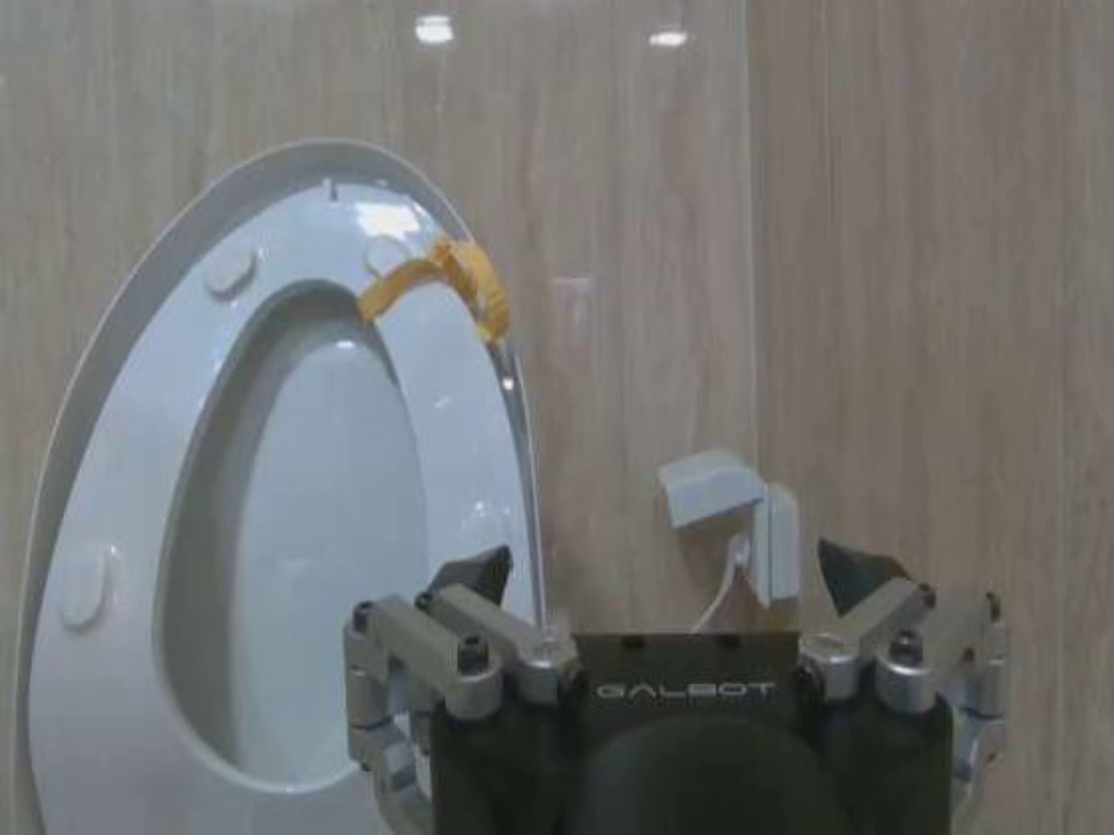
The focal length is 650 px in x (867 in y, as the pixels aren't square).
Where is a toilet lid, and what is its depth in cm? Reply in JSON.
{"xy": [271, 462], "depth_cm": 56.4}
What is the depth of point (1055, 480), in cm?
36.8
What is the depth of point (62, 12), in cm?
79.2
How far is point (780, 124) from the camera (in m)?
0.78
